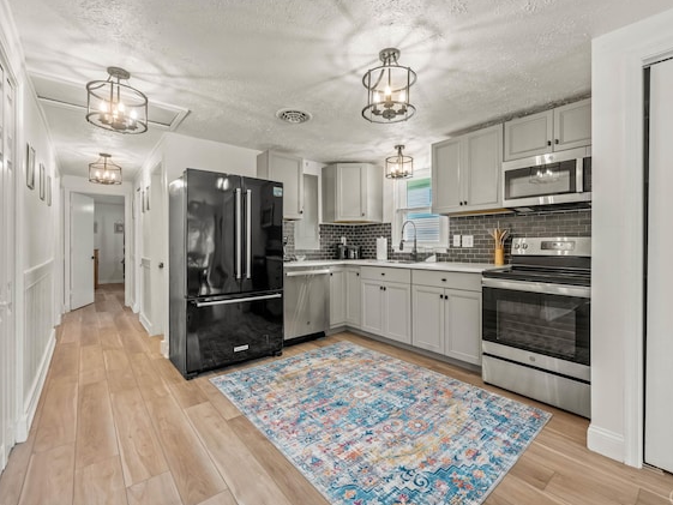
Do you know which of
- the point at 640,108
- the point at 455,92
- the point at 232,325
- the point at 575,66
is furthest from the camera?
the point at 232,325

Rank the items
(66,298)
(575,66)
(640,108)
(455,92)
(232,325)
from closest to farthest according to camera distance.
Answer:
(640,108) → (575,66) → (455,92) → (232,325) → (66,298)

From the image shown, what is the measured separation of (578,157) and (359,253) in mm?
3110

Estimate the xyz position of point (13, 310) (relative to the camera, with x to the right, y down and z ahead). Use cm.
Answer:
(-192, 34, 210)

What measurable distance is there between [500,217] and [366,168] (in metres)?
1.91

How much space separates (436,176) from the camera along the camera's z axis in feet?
11.5

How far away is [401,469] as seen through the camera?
1726mm

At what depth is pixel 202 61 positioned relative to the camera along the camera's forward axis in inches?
87.2

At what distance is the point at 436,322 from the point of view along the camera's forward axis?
3.23 m

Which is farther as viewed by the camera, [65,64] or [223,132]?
[223,132]

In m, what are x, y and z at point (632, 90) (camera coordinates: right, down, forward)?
(1.58, -0.86, 1.70)

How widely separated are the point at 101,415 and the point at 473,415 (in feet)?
8.33

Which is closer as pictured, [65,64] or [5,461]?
[5,461]

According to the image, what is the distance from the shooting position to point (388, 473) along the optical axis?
170 centimetres

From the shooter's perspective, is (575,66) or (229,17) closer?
(229,17)

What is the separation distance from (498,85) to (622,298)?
168 centimetres

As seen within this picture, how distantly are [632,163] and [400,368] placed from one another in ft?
7.53

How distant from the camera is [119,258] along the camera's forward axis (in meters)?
10.1

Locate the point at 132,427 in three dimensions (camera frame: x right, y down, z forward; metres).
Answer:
(-1.30, 1.12, 2.22)

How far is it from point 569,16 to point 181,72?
2.36 metres

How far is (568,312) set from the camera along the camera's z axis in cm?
217

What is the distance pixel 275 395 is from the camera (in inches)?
103

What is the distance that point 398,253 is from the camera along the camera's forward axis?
4528 mm
